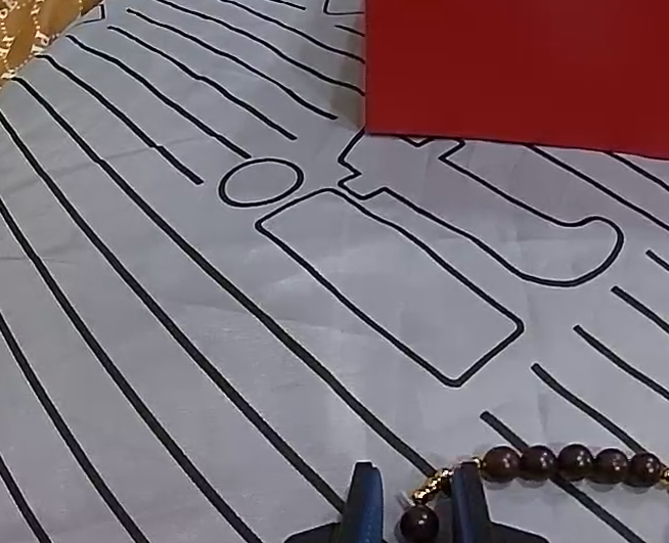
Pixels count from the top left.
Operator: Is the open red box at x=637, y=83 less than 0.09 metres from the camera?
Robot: No.
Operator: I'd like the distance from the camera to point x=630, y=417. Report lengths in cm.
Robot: About 13.2 centimetres.
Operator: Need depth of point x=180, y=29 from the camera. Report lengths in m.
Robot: About 0.287 metres.
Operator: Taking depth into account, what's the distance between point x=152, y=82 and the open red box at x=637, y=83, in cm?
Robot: About 18.7 centimetres.
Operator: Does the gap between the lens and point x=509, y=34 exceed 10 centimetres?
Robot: Yes.
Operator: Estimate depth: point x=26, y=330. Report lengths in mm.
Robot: About 159 millimetres.
